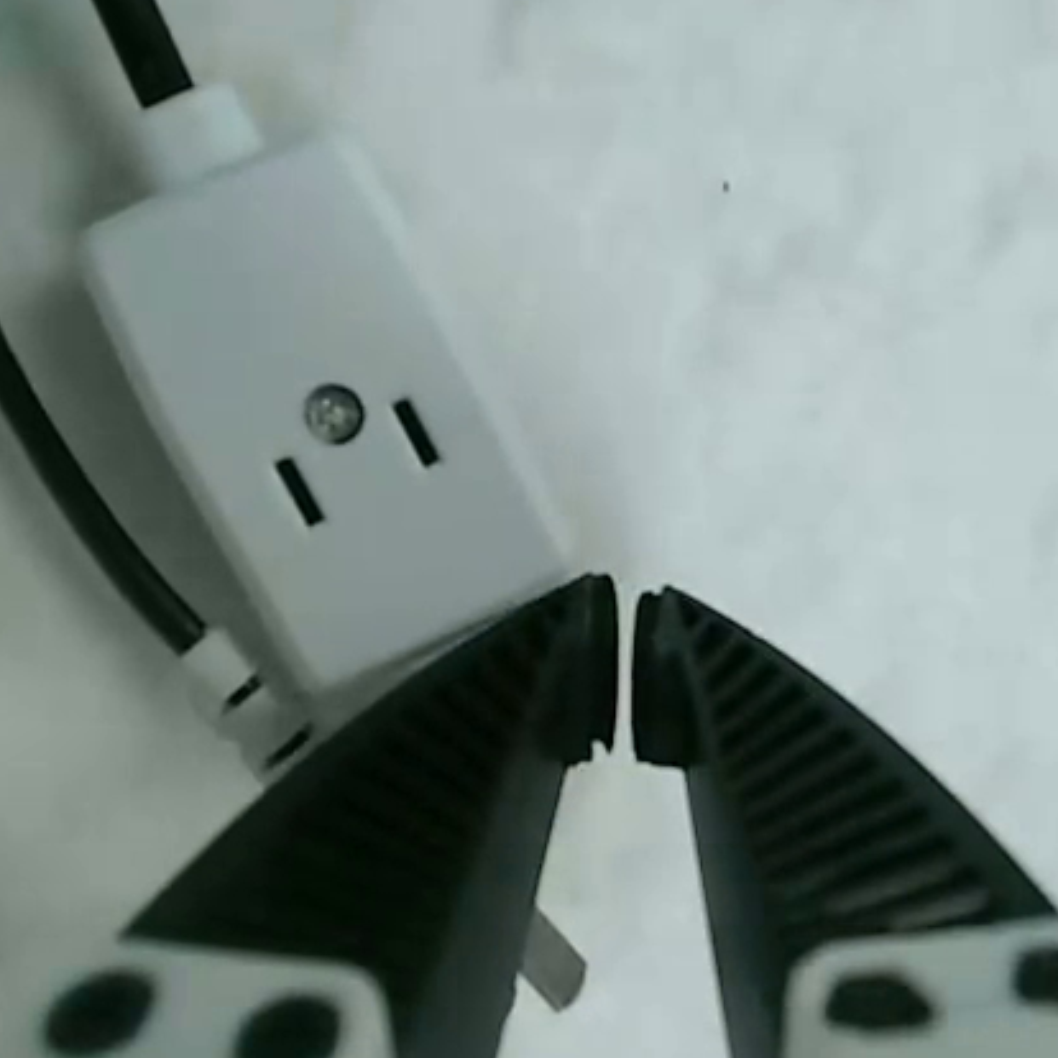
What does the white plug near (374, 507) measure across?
1.1 inches
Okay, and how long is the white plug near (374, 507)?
2.4 inches
